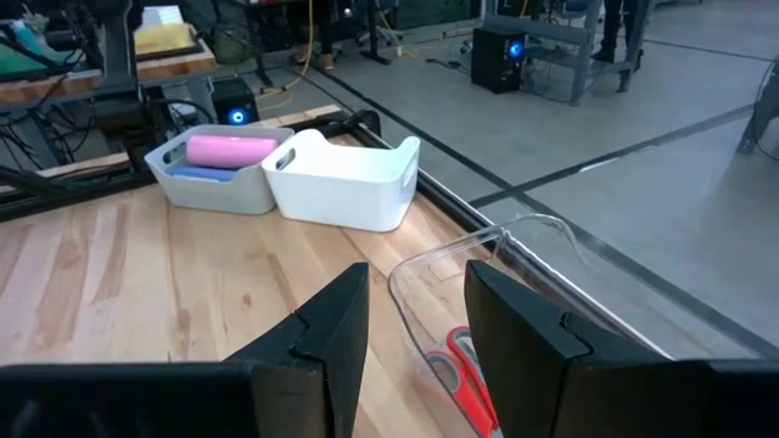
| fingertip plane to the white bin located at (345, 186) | 38 centimeters. |
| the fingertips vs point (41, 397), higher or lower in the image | Higher. |
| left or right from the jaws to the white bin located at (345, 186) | Left. |
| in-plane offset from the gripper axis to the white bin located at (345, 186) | Left 6 centimeters, then down 8 centimeters. |
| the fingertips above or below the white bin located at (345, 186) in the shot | Below. |
